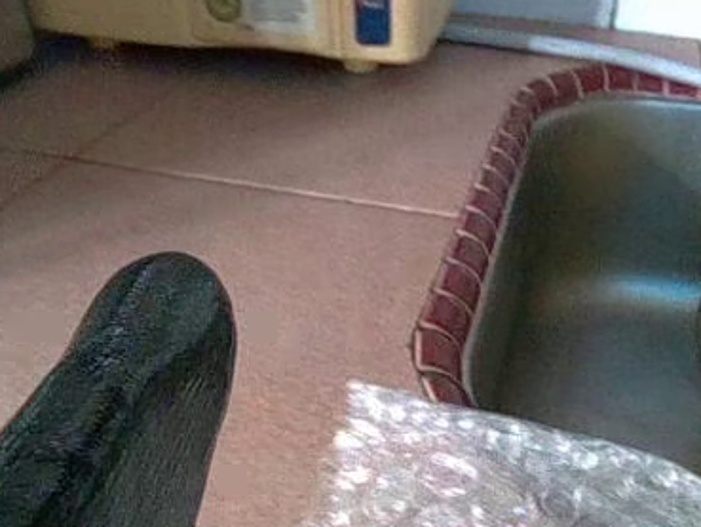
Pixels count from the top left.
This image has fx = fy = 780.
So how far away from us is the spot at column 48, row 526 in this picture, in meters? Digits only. 0.06
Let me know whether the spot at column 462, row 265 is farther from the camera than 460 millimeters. no
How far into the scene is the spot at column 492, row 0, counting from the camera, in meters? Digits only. 0.51
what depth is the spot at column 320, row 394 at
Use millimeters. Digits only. 231
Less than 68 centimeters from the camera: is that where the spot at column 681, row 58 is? yes
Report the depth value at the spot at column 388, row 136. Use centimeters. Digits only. 37
